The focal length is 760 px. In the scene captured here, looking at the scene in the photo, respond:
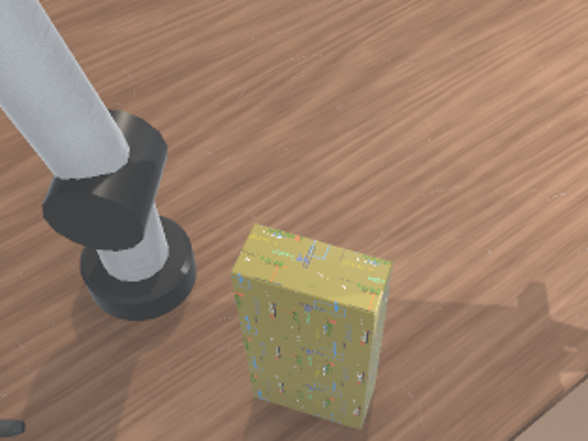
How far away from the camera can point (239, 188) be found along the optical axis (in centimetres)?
70.9

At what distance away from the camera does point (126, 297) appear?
0.603m

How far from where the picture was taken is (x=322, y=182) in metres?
0.710

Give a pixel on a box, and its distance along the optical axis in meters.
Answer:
(310,323), 0.455 meters

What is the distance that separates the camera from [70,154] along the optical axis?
493mm

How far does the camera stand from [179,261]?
621 millimetres

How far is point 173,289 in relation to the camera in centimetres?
61.3

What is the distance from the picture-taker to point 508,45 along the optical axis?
81.5 centimetres

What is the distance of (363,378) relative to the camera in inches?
19.32
